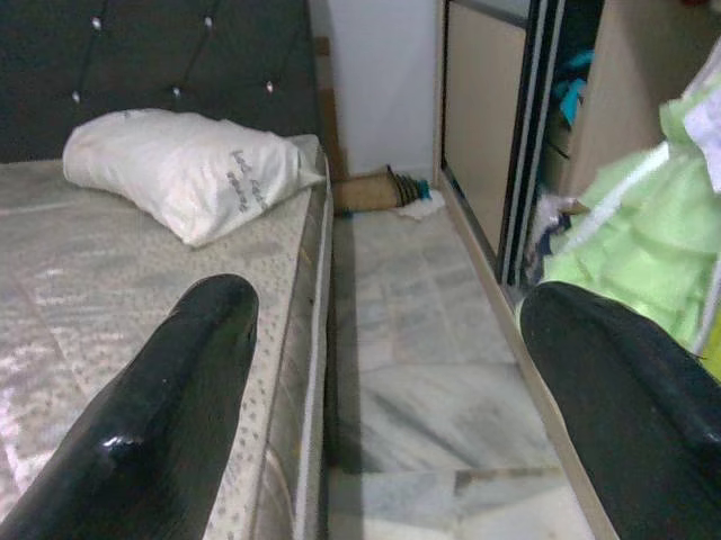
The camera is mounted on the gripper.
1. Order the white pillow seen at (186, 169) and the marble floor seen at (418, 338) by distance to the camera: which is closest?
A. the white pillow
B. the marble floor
A. the white pillow
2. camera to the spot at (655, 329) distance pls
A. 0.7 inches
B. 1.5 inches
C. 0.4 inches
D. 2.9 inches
D. 2.9 inches
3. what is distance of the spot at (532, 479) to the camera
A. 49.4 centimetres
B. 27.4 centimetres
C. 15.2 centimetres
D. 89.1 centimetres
D. 89.1 centimetres
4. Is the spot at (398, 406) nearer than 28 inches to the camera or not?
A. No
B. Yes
A. No
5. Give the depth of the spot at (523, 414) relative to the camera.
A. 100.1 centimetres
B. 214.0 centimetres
A. 100.1 centimetres
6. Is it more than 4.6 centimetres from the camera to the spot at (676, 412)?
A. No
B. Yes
B. Yes
